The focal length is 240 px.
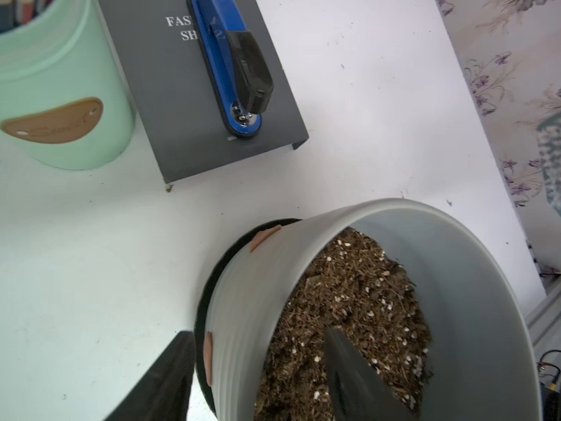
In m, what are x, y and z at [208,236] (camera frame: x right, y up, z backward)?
(-0.082, -0.027, -0.257)

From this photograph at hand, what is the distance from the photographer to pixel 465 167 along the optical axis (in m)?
0.462

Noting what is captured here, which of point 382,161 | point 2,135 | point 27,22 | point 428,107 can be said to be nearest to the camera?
point 27,22

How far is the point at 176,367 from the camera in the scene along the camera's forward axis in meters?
0.071

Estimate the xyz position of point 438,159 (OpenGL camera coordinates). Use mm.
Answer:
(273, 84, -435)

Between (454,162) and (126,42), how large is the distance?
521 millimetres

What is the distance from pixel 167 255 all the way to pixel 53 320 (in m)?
0.105

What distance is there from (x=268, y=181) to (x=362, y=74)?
0.242 metres

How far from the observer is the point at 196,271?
0.812ft

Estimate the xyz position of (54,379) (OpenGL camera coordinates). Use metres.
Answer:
(-0.196, -0.137, -0.189)

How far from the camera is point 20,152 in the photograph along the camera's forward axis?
0.652 ft

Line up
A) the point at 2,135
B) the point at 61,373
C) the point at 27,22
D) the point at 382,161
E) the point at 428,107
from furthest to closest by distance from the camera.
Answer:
the point at 428,107 → the point at 382,161 → the point at 61,373 → the point at 2,135 → the point at 27,22

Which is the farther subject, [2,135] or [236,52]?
[236,52]

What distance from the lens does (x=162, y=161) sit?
21.1 cm

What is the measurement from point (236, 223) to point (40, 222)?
0.183 m

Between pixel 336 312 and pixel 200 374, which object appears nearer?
pixel 336 312

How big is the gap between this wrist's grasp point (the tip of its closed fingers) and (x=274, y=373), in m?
0.093

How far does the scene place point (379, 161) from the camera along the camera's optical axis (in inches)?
14.83

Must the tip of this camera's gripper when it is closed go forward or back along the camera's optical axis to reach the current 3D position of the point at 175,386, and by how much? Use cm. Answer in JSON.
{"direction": "back", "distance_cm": 2.5}

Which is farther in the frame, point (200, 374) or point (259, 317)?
point (200, 374)

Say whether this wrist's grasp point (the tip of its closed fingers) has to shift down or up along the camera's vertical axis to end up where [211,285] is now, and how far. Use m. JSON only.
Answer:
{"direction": "down", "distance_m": 0.025}

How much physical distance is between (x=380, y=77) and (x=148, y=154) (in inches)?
14.90

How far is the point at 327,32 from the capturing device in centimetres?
37.1

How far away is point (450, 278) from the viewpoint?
0.627 ft

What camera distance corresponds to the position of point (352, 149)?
0.358 meters

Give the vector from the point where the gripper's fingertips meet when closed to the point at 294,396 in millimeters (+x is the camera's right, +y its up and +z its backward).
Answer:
(17, -73, -73)

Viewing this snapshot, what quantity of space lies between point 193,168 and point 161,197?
0.175ft
